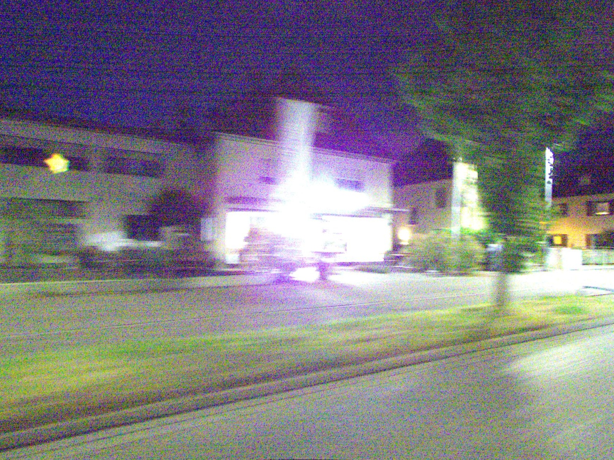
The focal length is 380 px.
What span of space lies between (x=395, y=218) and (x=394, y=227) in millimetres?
682

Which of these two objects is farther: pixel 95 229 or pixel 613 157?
pixel 613 157

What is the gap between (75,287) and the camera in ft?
29.3

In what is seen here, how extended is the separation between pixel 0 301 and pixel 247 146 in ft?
37.9

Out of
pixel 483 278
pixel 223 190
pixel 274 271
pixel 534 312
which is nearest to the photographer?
pixel 534 312

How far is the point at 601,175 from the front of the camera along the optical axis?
34.7 m

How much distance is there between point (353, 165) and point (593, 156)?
98.8 feet

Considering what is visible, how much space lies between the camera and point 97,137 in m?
17.6

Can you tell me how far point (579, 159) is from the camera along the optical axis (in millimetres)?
37575

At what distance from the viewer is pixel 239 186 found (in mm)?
17170

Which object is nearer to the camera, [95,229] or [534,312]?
[534,312]

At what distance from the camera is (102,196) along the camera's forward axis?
1763 cm

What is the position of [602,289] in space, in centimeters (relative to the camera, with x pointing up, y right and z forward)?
(-171, 874, 1115)

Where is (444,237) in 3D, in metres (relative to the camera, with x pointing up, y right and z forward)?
(-0.31, 6.29, 17.22)

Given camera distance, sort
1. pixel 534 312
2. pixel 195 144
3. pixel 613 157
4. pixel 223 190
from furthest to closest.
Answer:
pixel 613 157 > pixel 195 144 > pixel 223 190 > pixel 534 312

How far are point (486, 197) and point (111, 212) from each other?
16422 mm

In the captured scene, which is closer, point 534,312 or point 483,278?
point 534,312

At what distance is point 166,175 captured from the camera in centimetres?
1903

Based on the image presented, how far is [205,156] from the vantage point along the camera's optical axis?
18.7 m

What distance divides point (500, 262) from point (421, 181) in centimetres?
2167

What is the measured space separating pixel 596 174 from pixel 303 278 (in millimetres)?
36296

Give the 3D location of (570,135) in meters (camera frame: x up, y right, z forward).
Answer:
(1.84, 5.31, 7.63)

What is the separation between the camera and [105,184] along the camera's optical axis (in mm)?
17728
